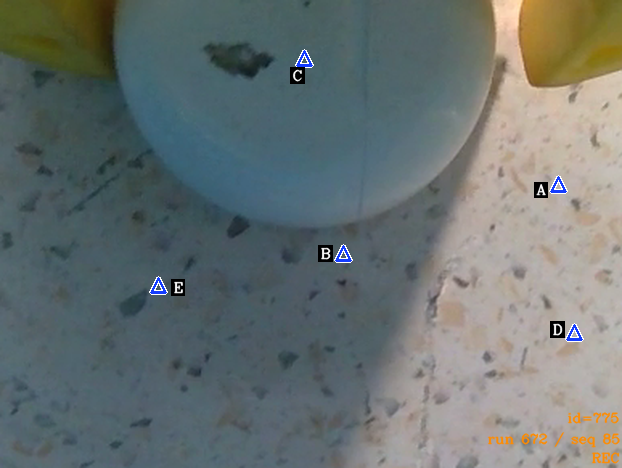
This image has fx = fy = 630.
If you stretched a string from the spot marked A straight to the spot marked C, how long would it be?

Around 1.8 inches

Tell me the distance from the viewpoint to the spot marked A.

Around 3.7 inches

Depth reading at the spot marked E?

Around 3.6 inches

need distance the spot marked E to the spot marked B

Around 1.1 inches

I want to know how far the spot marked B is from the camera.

Around 3.7 inches

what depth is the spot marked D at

Around 3.6 inches

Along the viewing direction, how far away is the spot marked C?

Around 2.9 inches

